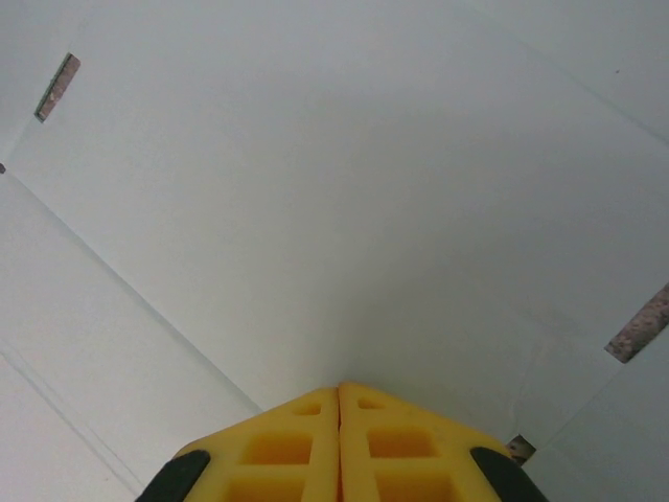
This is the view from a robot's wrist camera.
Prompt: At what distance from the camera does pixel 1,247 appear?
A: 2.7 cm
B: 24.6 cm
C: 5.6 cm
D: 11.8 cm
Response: D

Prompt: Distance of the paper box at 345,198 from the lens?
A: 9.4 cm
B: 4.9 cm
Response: A

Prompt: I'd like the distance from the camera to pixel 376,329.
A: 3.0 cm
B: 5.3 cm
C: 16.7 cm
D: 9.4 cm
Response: D

